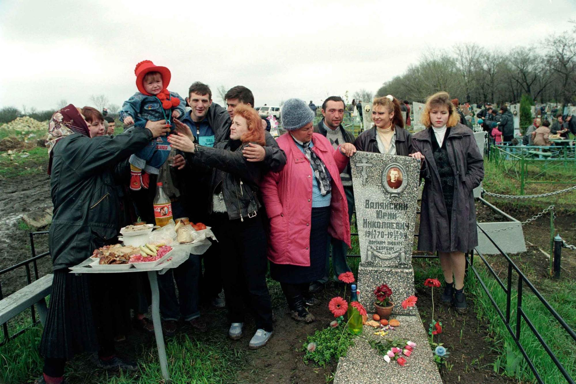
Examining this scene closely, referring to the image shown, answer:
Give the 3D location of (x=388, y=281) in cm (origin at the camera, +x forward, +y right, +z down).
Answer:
(383, 96, 86)

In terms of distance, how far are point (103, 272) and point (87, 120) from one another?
1535 mm

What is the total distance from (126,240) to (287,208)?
4.45 ft

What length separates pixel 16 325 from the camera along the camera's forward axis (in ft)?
13.8

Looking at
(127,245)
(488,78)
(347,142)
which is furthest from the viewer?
(488,78)

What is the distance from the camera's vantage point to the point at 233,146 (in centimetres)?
334

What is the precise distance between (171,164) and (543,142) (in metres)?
13.4

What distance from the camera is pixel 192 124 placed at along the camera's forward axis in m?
3.81

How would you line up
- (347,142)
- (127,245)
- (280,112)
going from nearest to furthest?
(127,245) < (280,112) < (347,142)

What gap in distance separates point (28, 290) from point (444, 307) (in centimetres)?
385

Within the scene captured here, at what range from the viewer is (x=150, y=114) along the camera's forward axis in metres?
3.10

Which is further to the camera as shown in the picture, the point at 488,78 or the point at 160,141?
the point at 488,78

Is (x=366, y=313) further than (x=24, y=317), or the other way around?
(x=24, y=317)

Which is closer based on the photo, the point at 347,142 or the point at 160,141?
the point at 160,141

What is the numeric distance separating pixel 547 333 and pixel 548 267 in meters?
2.77

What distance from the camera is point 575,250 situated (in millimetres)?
6781

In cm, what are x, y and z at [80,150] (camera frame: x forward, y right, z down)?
(281, -147, -29)

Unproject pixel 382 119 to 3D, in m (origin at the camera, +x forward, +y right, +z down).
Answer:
(3.95, 0.94, -0.72)

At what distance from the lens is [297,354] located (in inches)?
132

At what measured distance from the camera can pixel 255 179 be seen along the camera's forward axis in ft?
10.7

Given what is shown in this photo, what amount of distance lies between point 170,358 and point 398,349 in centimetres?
184

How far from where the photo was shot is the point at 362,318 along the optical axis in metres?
3.50

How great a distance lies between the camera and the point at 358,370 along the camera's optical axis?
306 cm
